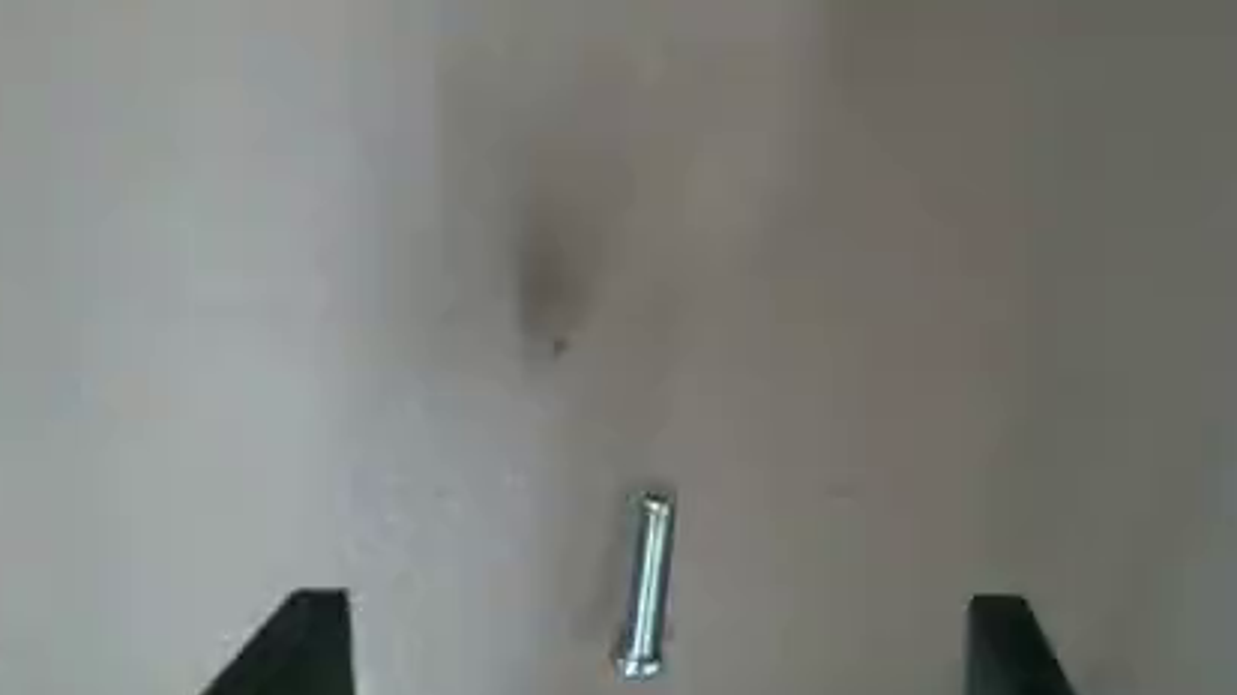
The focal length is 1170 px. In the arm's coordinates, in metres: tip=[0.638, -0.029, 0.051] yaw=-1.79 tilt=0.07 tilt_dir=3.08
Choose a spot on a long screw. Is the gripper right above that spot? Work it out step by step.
Long screw: at (639, 582)
Spot straight below the gripper: (682, 467)
Offset right in the image ~ -0.008 m
Offset up in the image ~ -0.022 m
Image right, in the arm's axes = (cos(yaw), sin(yaw)) = (cos(-1.79), sin(-1.79)) = (-0.217, -0.976)
Image up, in the arm's axes = (-sin(yaw), cos(yaw)) = (0.976, -0.217)
Move = offset right * image right + offset up * image up = -0.008 * (-0.217, -0.976) + (-0.022) * (0.976, -0.217) = (-0.020, 0.013) m
Target = tip + move = (0.638, -0.029) + (-0.020, 0.013) = (0.618, -0.016) m
Length of the move = sqrt((-0.020)**2 + 0.013**2) = 0.024 m
Lined up (within 0.02 m)? 0.024 >= 0.02, so no
